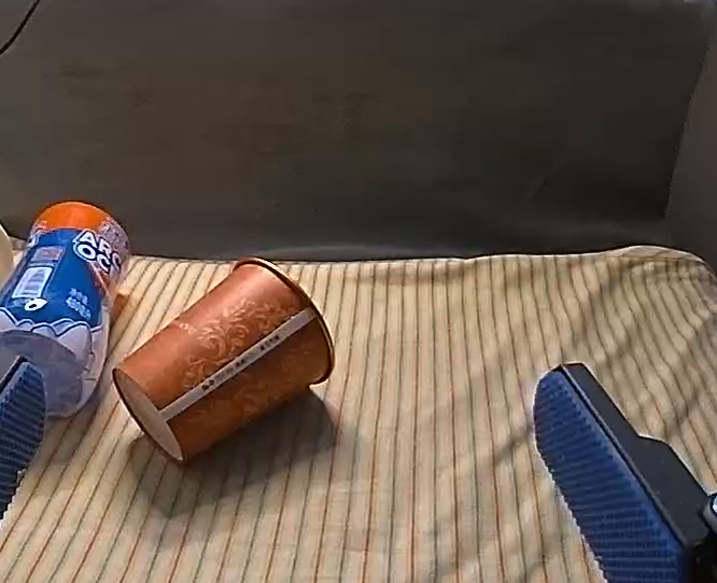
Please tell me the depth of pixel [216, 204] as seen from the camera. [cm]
47.7 centimeters
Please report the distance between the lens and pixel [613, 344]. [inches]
14.0 inches
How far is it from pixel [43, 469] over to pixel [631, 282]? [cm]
35.5 centimeters
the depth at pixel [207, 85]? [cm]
43.5 centimeters
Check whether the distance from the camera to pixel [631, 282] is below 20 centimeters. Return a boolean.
false
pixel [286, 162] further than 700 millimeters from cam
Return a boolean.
false
